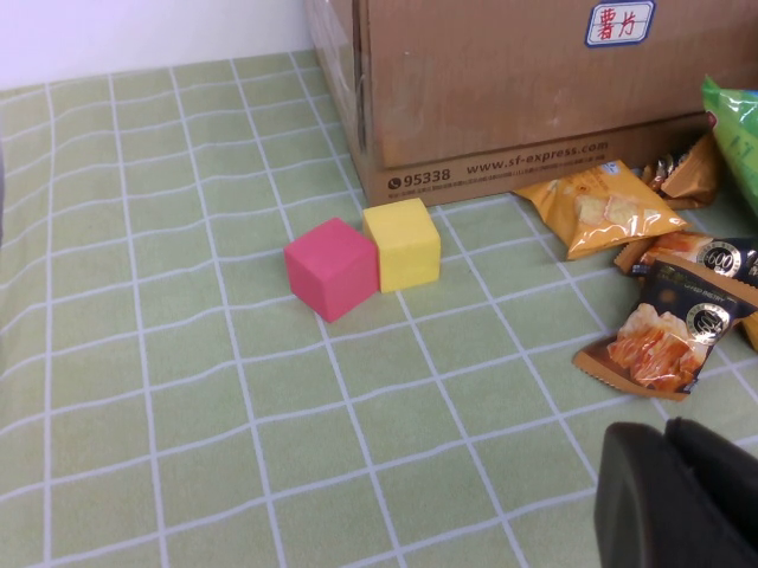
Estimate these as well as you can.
Query: From this photo, how wide is the yellow cube @ column 400, row 227 (mm)? A rough figure will do.
Result: The yellow cube @ column 400, row 227 has a width of 35 millimeters.
Query: Measure the pink cube @ column 333, row 263 to the yellow cube @ column 400, row 227, straight line. Give it in mm. A rough figure will do.
Result: The Euclidean distance from the pink cube @ column 333, row 263 to the yellow cube @ column 400, row 227 measures 47 millimeters.
Query: Can you measure the green checked cloth @ column 191, row 423 to the dark snack packet @ column 691, row 304 (mm)? A rough figure will do.
Result: A straight line from the green checked cloth @ column 191, row 423 to the dark snack packet @ column 691, row 304 would be 264 millimeters long.
